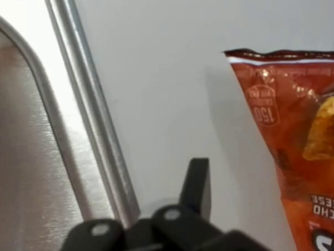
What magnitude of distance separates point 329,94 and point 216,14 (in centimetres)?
7.6

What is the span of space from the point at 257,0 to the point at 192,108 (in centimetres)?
6.4

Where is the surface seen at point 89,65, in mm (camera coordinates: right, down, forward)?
(-39, -31, 222)

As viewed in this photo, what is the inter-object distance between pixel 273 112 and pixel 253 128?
46 mm

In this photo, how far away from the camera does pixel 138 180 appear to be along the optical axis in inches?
9.32

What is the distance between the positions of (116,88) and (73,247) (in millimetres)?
129

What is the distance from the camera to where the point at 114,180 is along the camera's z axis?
23.6cm

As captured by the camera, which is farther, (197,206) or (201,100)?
(201,100)

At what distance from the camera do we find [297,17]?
0.19 m

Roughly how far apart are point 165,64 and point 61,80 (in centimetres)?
5.5

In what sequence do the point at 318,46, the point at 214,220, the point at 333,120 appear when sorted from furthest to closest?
1. the point at 214,220
2. the point at 318,46
3. the point at 333,120

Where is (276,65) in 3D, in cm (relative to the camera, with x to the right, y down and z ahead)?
(4.5, -2.5, 16.5)

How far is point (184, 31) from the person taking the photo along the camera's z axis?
20.9cm

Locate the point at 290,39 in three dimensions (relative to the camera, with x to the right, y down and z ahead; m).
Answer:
(0.061, -0.043, 0.198)

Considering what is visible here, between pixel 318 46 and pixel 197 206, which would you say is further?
pixel 318 46

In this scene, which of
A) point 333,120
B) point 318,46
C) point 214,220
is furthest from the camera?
point 214,220

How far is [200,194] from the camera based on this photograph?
0.424 feet

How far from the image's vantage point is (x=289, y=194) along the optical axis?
0.18m

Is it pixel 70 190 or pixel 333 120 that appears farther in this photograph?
pixel 70 190

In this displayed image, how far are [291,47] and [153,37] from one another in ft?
0.23

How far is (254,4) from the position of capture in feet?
0.65

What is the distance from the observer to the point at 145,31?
0.21m

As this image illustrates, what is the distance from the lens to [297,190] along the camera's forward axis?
17.6cm
